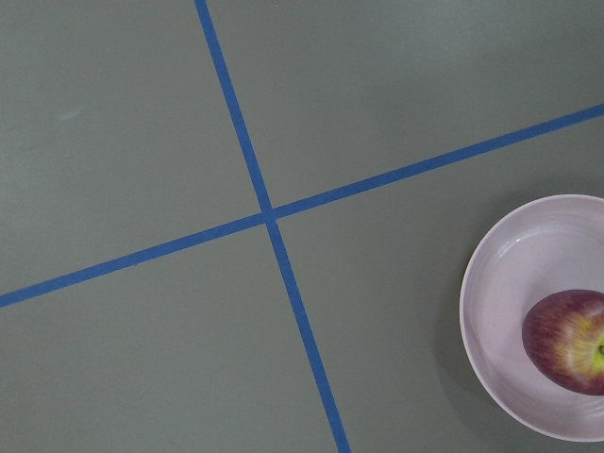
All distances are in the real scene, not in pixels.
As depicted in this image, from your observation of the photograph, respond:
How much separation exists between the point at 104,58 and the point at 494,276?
0.400m

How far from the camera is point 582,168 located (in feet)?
1.304

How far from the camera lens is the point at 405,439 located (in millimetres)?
369

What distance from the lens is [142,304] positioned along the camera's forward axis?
0.376 meters

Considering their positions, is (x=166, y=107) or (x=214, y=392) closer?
(x=214, y=392)

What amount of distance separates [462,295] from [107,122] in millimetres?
342

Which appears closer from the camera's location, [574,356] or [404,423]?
[574,356]

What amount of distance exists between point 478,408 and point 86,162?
40.3cm

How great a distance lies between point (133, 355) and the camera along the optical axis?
14.62 inches

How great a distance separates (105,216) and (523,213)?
0.358 meters

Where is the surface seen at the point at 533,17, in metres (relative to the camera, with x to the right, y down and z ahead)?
(0.220, -0.200, 0.414)

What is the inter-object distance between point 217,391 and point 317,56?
31.1cm

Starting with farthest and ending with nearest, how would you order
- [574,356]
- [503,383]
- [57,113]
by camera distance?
[57,113] > [503,383] > [574,356]

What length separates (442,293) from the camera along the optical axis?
1.256 feet

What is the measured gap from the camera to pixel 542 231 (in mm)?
381

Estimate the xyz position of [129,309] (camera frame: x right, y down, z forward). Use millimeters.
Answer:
(-148, 69, 376)

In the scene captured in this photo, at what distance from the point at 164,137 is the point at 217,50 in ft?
0.309

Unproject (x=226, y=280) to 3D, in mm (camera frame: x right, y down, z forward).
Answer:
(-65, 45, 380)

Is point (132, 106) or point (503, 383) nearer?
point (503, 383)

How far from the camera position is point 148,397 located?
1.207 feet

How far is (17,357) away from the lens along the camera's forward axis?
0.369 meters

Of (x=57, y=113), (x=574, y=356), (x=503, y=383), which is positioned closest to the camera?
(x=574, y=356)

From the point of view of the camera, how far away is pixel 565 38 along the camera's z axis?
41.2 cm
